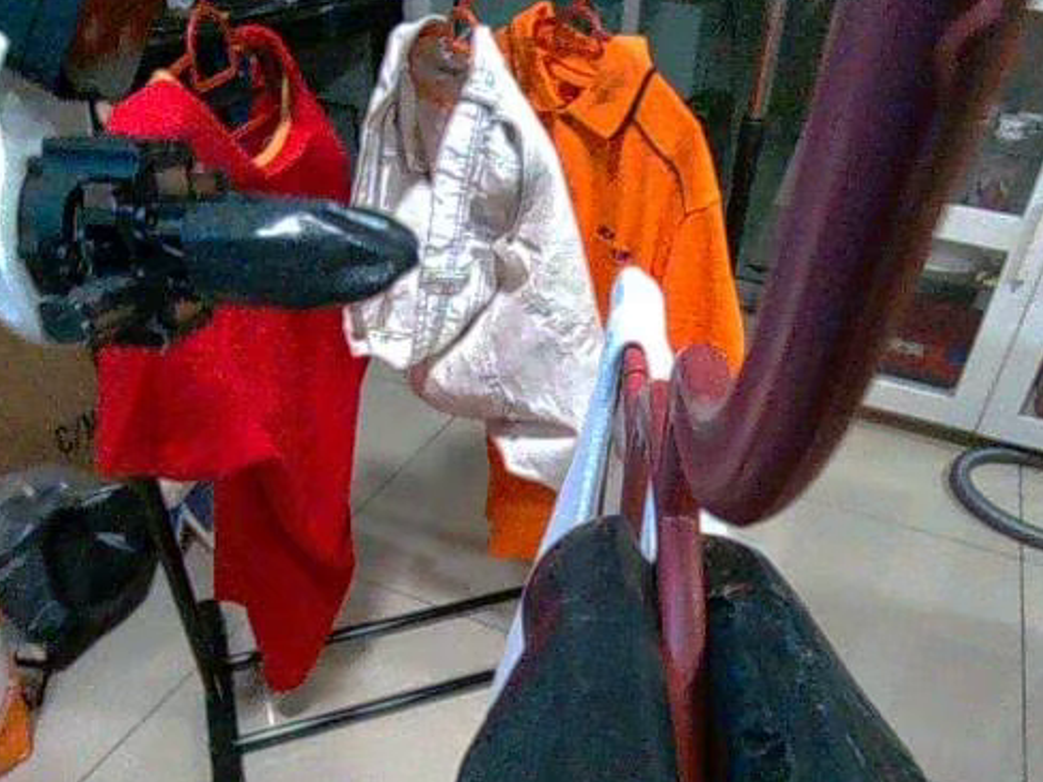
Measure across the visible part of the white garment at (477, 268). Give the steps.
Physical span ≈ 35.3 cm
Edges: (468, 416), (492, 36)
Span in pixels = √((492 - 468)² + (416 - 36)²) = 381 px
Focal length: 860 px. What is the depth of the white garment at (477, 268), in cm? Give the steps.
Distance from the camera = focal length × physical span / span in pixels = 860 × 35.3 / 381 = 79.7 cm
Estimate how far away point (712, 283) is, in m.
0.798
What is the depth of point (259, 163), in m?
0.762
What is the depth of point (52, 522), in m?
1.197
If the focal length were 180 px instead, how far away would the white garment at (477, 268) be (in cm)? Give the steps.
Distance from the camera = focal length × physical span / span in pixels = 180 × 35.3 / 381 = 16.7 cm
